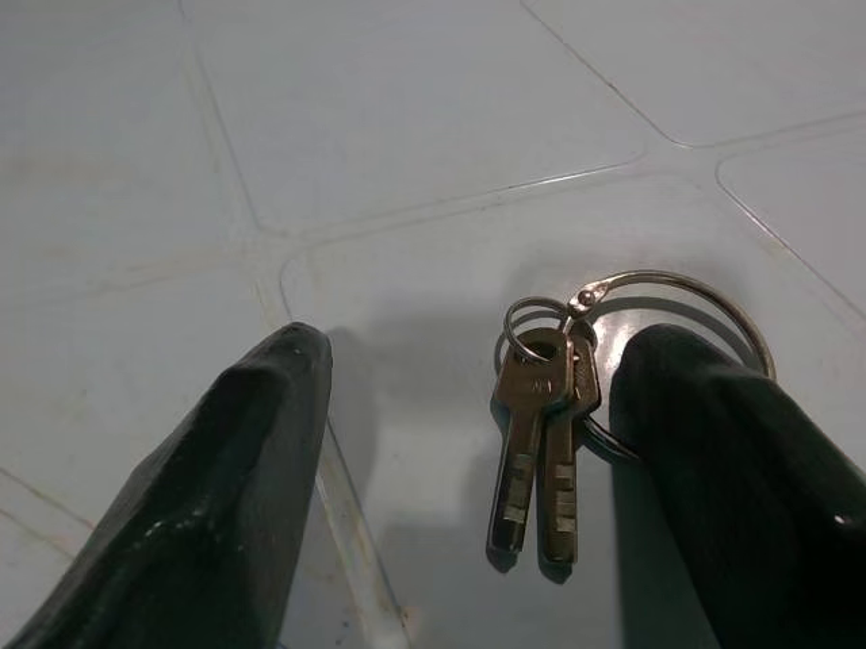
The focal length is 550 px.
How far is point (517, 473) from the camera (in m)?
0.091
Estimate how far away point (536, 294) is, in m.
0.119
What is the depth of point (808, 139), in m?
0.144
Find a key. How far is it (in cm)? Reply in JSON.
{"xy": [533, 388], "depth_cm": 10.1}
